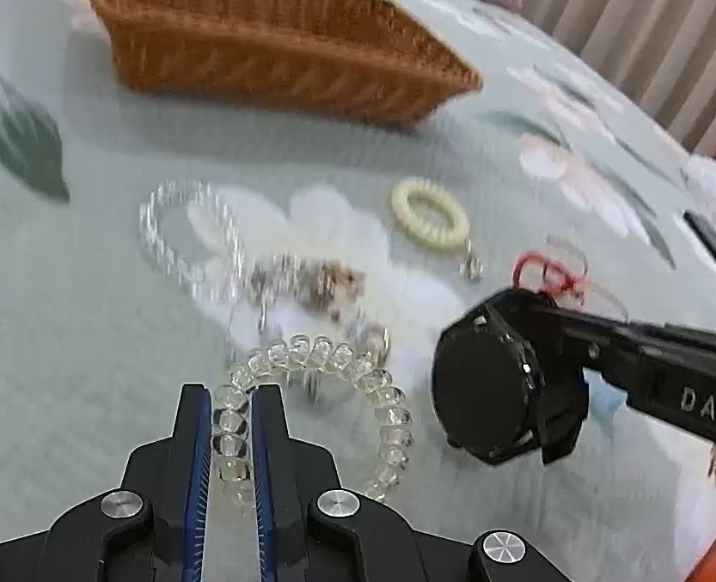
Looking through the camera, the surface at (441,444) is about 20.8cm away.
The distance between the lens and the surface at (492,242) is 33.5cm.
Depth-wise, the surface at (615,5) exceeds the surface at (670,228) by 112.2cm.
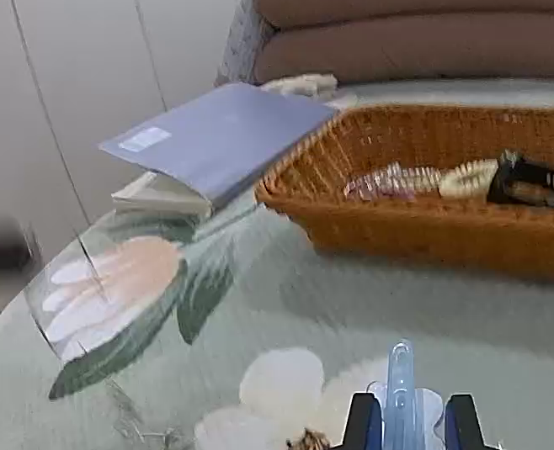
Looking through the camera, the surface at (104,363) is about 35.2cm away.
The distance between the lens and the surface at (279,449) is 24.7cm.
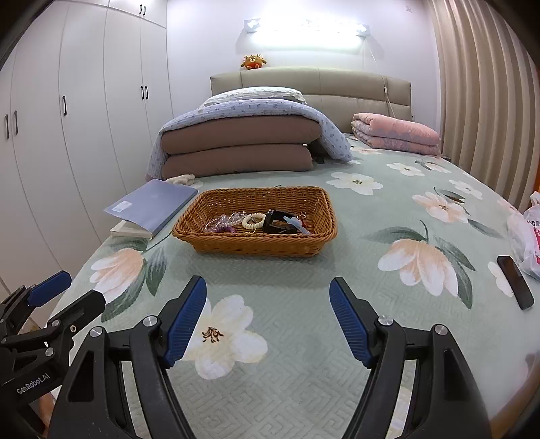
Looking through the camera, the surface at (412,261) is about 31.0cm away.
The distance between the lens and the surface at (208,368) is 19.5cm.
